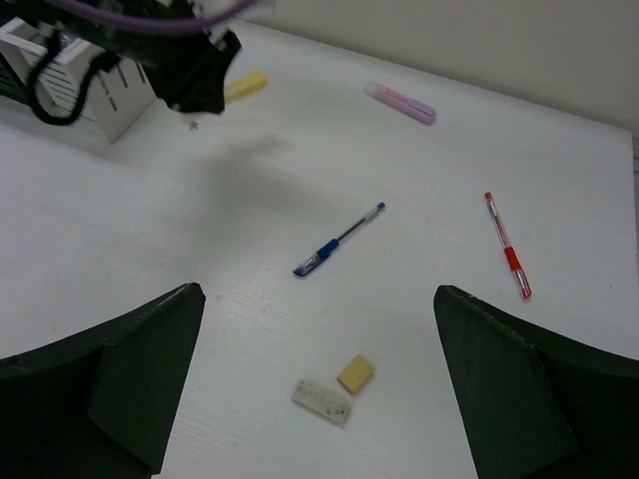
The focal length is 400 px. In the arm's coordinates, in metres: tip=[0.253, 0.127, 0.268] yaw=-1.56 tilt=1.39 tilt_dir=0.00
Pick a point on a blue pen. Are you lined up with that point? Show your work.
Blue pen: at (320, 256)
Going straight down, the gripper lands at: (306, 399)
Offset right in the picture ~ 0.015 m
Offset up in the picture ~ 0.156 m
Picture right, in the arm's axes = (cos(yaw), sin(yaw)) = (cos(-1.56), sin(-1.56)) = (0.011, -1.000)
Picture up, in the arm's axes = (-sin(yaw), cos(yaw)) = (1.000, 0.011)
Move = offset right * picture right + offset up * picture up = 0.015 * (0.011, -1.000) + 0.156 * (1.000, 0.011) = (0.156, -0.013) m
Goal = tip + move = (0.253, 0.127) + (0.156, -0.013) = (0.409, 0.114) m
Length of the move = sqrt(0.156**2 + (-0.013)**2) = 0.157 m
Lined up (within 0.02 m)? 0.157 >= 0.02, so no
